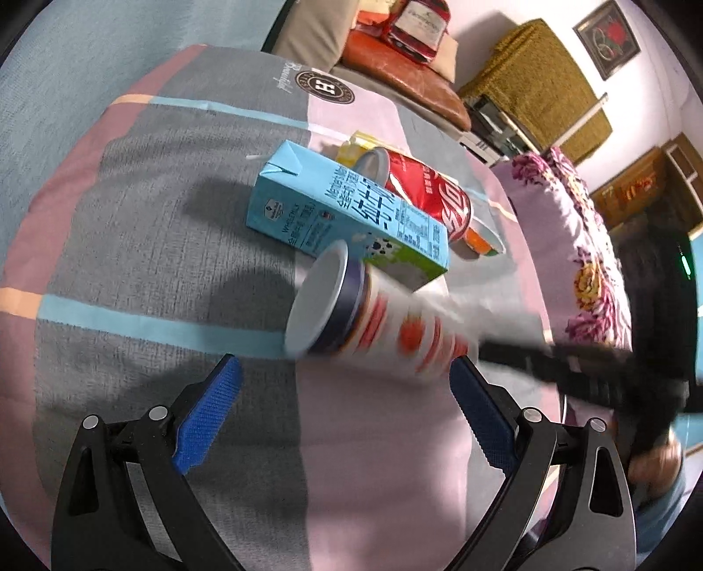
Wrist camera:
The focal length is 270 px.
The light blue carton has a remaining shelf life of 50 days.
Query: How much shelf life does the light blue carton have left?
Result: The light blue carton has 50 days of shelf life left.
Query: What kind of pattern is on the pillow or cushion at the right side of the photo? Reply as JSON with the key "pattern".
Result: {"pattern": "floral"}
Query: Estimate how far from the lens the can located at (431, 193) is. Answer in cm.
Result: Approx. 18.8 centimeters.
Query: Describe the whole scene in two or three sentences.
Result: A gripper with two black jaws is positioned over a striped cloth surface holding a few drink and food containers, including a light blue carton, a red can and a white-lidded cylinder. Another dark mechanical device reaches in from the right, with a person's hand partly visible below it. Behind are a floral cushion, a brown seat and a framed picture on a white wall.
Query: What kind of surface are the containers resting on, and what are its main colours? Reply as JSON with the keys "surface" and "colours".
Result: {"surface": "cloth", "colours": ["grey", "pink", "light blue"]}
